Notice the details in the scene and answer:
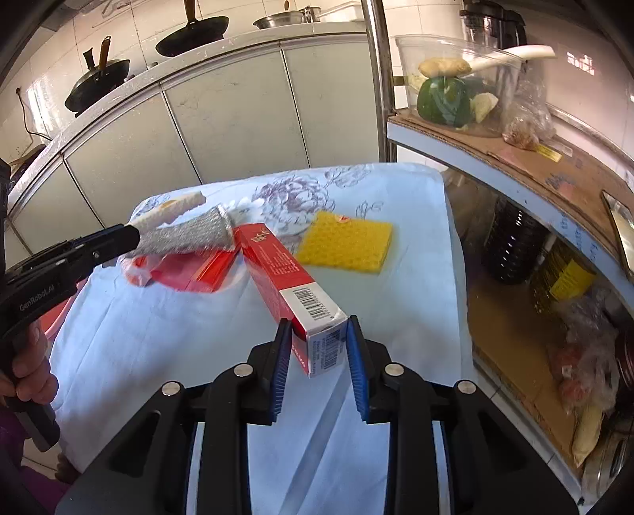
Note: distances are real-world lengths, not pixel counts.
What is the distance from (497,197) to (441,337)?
0.549m

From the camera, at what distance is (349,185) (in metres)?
0.267

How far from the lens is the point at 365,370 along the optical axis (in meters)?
0.080

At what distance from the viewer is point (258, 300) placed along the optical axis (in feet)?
0.669

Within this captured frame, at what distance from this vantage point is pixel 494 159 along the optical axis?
242mm

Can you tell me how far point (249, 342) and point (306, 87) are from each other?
0.833 m

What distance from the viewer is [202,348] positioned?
0.179 meters

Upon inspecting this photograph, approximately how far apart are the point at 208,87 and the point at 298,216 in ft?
2.036

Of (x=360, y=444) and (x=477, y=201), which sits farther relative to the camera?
(x=477, y=201)

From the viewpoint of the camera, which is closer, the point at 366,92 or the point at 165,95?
the point at 165,95

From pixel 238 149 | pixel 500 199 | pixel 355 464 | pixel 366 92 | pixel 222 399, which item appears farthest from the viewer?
pixel 366 92

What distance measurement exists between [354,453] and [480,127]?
0.436 metres

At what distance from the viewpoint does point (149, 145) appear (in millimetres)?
549

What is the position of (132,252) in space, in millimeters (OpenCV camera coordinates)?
(-189, -9, 197)

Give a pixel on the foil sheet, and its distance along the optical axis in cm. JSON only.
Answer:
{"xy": [186, 240], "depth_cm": 22.8}

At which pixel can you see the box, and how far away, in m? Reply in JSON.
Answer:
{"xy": [285, 277], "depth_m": 0.139}

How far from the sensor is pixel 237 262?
23.9cm

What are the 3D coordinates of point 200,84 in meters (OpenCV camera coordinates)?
(-0.349, -0.524, 0.519)

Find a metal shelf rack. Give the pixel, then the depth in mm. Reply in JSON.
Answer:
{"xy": [489, 173], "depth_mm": 257}

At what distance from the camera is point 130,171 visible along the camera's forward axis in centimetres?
55.9
